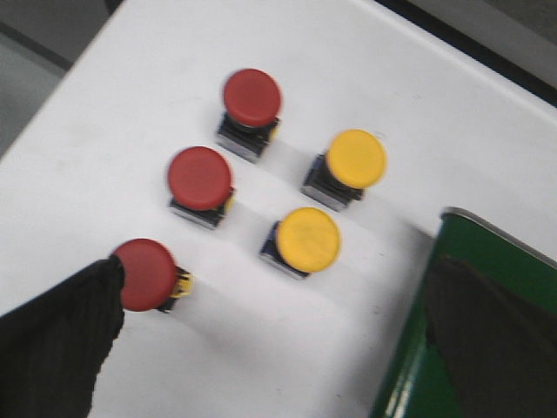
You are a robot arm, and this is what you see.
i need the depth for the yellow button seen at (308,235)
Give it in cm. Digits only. 25.0
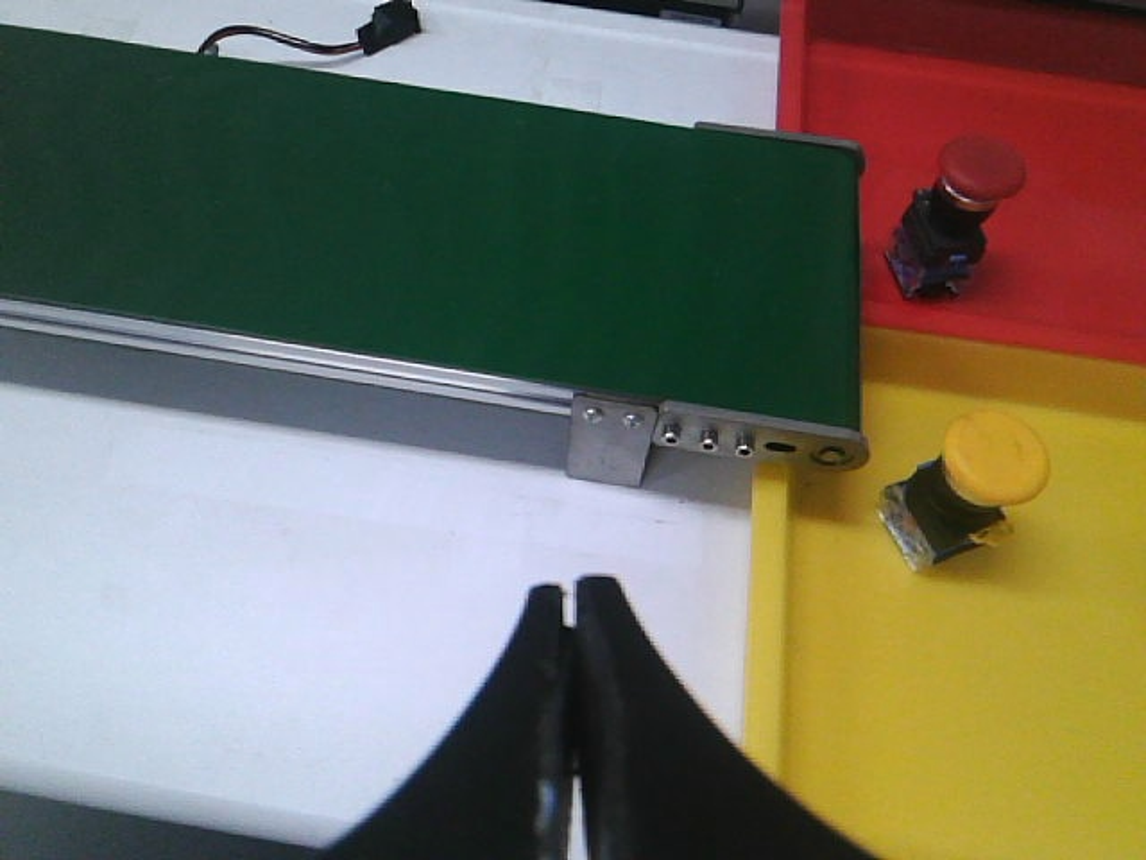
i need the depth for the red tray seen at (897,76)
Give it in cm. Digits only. 53.9
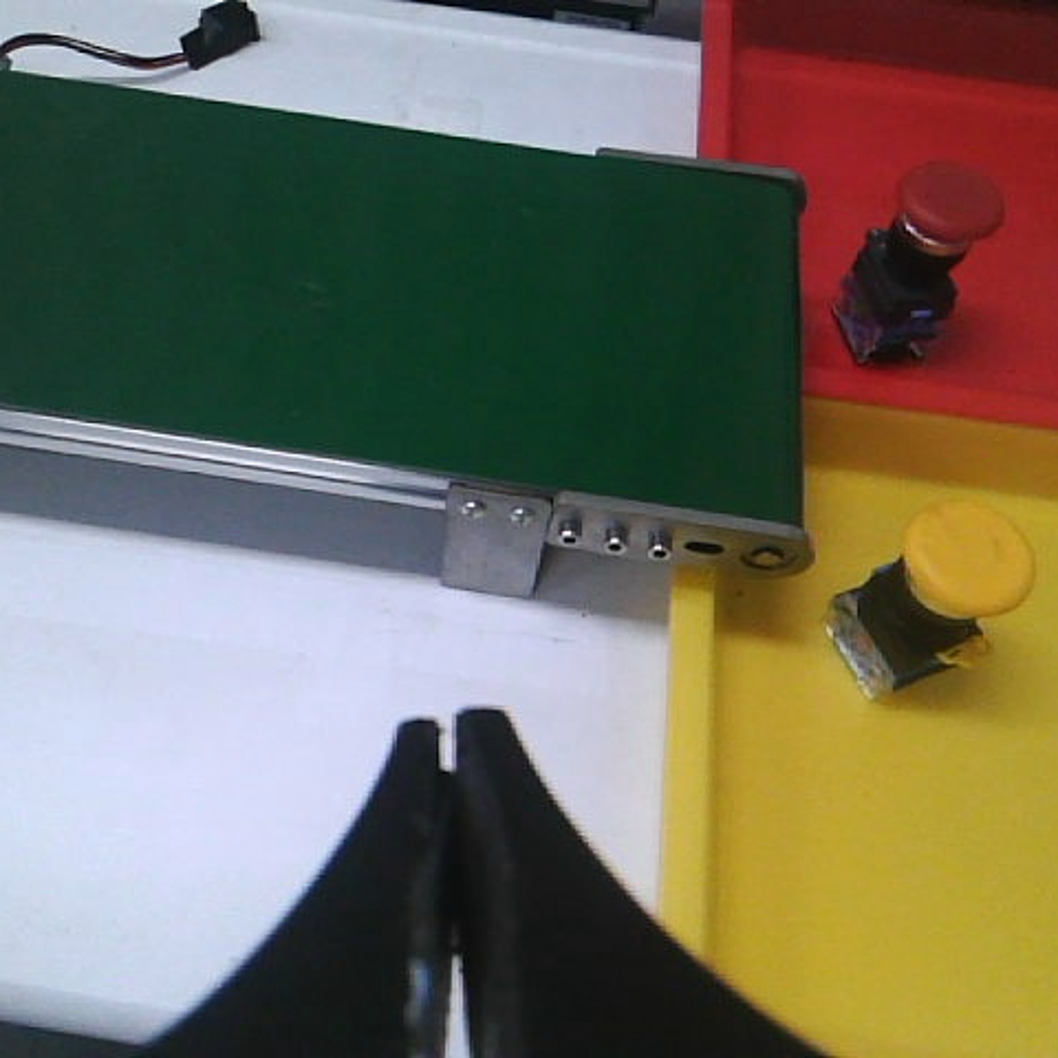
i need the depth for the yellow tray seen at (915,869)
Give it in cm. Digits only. 34.9
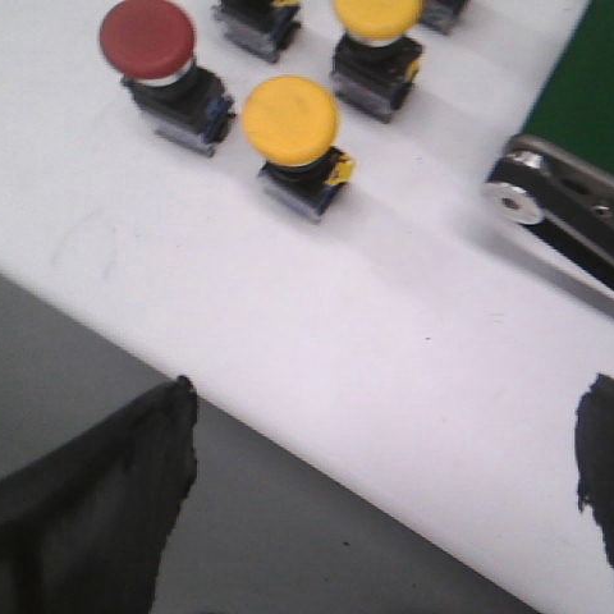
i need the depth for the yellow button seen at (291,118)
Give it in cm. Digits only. 24.6
